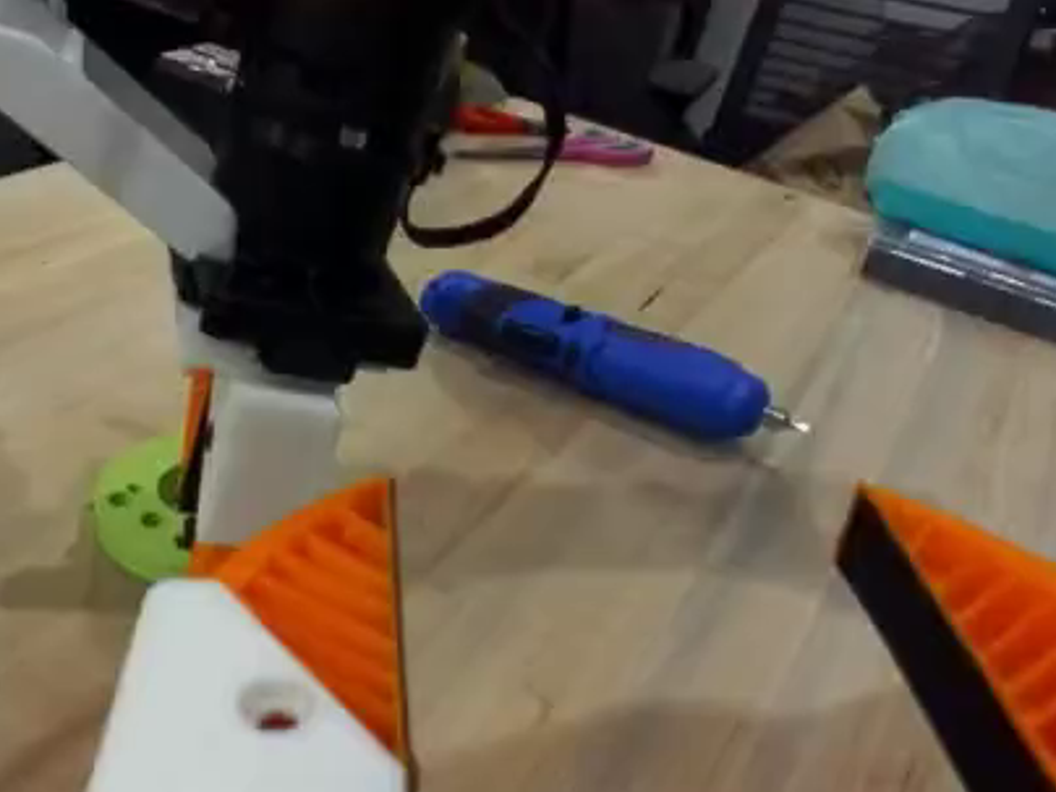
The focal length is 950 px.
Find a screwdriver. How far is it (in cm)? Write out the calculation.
Location: (602, 351)
Opposite edges: (424, 283), (761, 418)
Size in pixels = √((761 − 424)² + (418 − 283)²) = 363 px
Real size ≈ 20.6 cm
Distance = focal length × real size / size in pixels = 950 × 20.6 / 363 = 53.9 cm
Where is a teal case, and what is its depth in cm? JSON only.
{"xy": [1049, 179], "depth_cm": 71.9}
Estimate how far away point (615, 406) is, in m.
0.544
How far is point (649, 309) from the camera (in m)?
0.651
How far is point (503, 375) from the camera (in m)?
0.555
